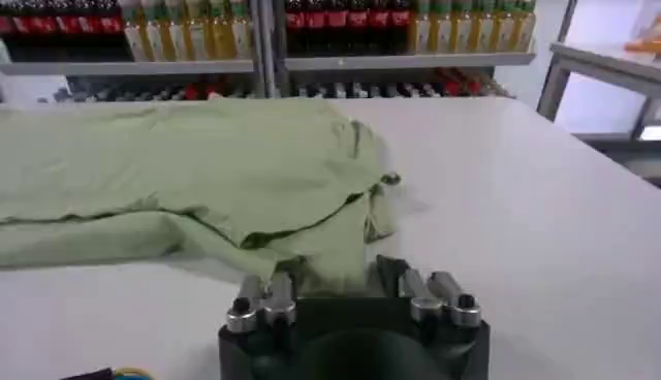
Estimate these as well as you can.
Query: I want to know how far the point at (117, 155) is from the camera. Report lengths in cm.
Result: around 39 cm
Query: Can you see whether the point at (576, 154) or the point at (557, 191) is farther from the camera?
Result: the point at (576, 154)
Query: I want to know how far the point at (364, 65) is from the camera. Report lengths in cm.
Result: around 121 cm
Query: Report the depth value at the point at (547, 177). Report lengths in cm.
Result: around 34 cm
Query: what depth is the point at (25, 41) at
Report lengths in cm.
Result: around 117 cm
Query: Determine the distance from the point at (25, 41) to the point at (547, 177). Report lengths in cm.
Result: around 161 cm
Query: How far is the point at (576, 154) to the point at (116, 18) in cm?
Result: around 138 cm
Query: Please estimate how far the point at (117, 155) lies from the point at (364, 65). Report lengths in cm.
Result: around 99 cm
